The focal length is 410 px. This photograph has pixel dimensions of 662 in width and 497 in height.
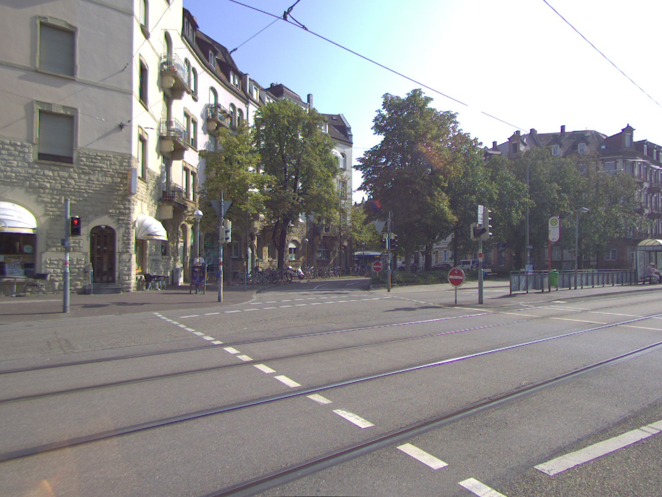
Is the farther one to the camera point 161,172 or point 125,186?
point 161,172

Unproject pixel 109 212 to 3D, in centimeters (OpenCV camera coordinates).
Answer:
(-959, -148, 1735)

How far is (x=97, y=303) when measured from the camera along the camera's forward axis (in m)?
13.2

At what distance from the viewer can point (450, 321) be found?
9.71 metres

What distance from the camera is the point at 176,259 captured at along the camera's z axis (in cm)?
2477

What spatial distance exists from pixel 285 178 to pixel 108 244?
14328 millimetres

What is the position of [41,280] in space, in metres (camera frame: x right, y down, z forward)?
(-11.45, 1.22, 15.78)

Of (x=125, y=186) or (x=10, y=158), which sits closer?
(x=10, y=158)

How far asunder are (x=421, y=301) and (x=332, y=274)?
85.9ft

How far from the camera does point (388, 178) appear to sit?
2825 cm

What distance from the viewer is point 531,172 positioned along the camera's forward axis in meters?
40.4

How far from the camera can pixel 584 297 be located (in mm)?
16372

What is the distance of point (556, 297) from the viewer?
53.8 feet

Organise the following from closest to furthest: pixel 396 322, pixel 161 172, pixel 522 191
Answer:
pixel 396 322
pixel 161 172
pixel 522 191

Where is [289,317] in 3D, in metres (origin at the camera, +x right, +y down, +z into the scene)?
(-1.07, 1.71, 10.42)

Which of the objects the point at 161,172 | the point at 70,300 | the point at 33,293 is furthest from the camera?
the point at 161,172

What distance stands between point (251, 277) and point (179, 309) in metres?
14.3

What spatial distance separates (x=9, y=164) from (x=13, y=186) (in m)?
0.80

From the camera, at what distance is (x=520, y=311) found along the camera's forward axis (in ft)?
38.5

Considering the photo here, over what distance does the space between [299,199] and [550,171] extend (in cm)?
2525

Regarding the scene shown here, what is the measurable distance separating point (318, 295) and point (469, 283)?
1256cm

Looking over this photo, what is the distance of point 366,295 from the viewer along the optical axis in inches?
680
